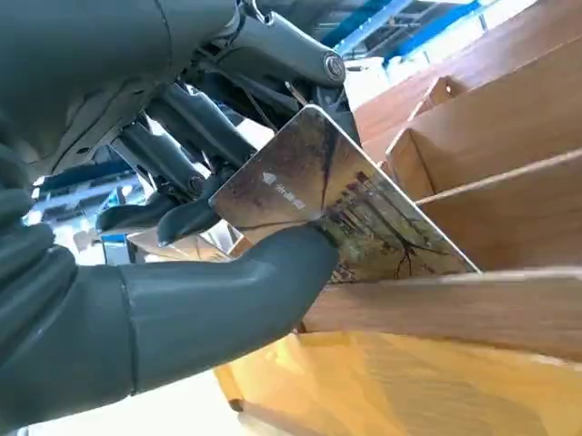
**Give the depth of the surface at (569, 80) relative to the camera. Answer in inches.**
5.1 in or so.

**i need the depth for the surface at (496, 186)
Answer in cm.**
Depth: 9.3 cm.

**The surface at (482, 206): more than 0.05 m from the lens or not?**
yep

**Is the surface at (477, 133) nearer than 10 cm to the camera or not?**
nope

